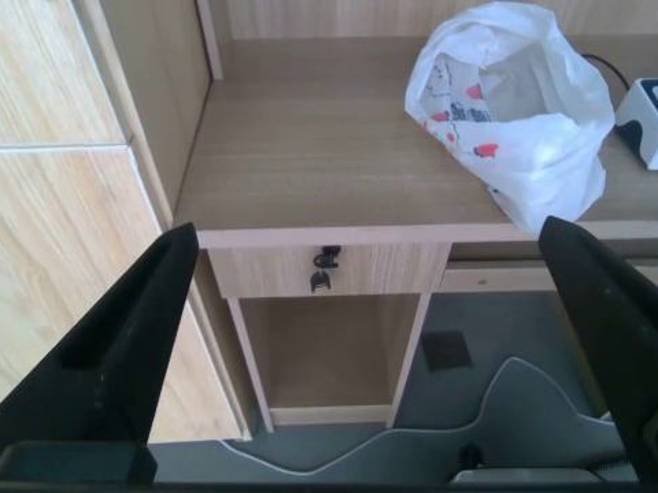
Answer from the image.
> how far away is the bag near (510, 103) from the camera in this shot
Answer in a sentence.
From the look of it, the bag near (510, 103) is 0.645 meters from the camera.
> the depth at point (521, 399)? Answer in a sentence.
In camera coordinates, point (521, 399) has a depth of 1.064 meters.
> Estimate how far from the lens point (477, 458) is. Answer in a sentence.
Measured from the camera, point (477, 458) is 0.971 meters away.
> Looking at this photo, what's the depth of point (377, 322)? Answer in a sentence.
Seen from the camera, point (377, 322) lies at a depth of 1.058 meters.
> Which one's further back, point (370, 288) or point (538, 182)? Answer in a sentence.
Of point (370, 288) and point (538, 182), the one with the larger depth is point (370, 288).
